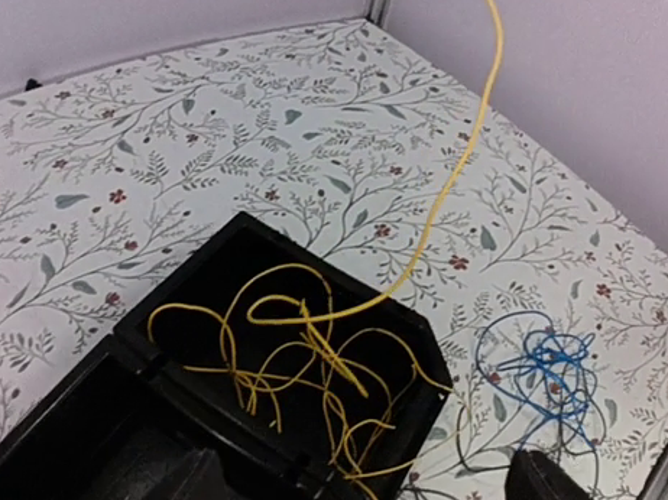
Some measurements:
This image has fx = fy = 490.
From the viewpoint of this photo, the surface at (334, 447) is 305mm away.
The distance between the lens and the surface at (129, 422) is 290mm.
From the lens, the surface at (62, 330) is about 323mm away.
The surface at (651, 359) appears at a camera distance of 399mm.
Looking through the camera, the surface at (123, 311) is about 346mm away.
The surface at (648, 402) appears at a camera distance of 366mm.
